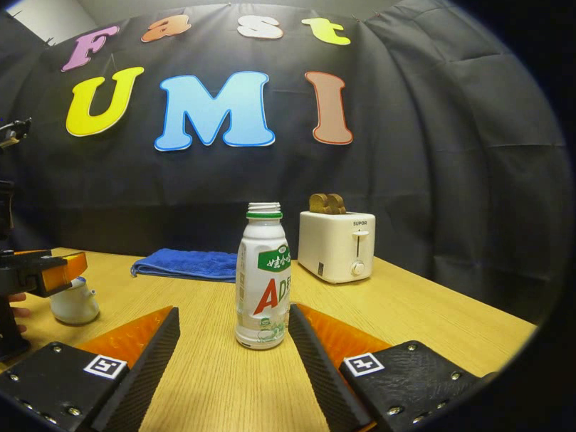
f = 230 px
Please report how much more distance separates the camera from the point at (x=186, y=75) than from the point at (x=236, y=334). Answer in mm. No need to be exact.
301 millimeters

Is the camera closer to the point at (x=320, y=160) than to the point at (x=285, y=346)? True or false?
false

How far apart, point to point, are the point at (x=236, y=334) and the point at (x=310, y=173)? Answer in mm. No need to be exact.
539 millimeters

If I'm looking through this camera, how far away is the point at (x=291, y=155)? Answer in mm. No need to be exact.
638 millimeters

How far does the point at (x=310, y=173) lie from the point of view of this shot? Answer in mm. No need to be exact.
666 millimeters

